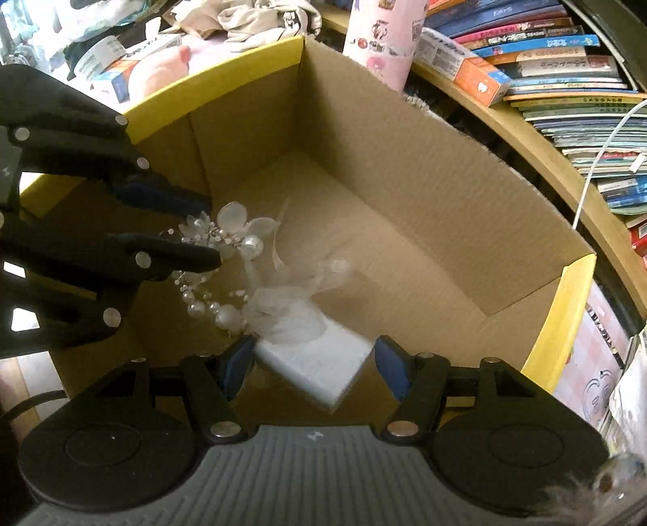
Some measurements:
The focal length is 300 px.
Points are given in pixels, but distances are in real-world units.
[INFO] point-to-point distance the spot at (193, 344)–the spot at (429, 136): 20.7 centimetres
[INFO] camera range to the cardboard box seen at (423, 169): 18.0 centimetres
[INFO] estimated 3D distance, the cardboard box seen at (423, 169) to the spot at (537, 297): 11.2 centimetres
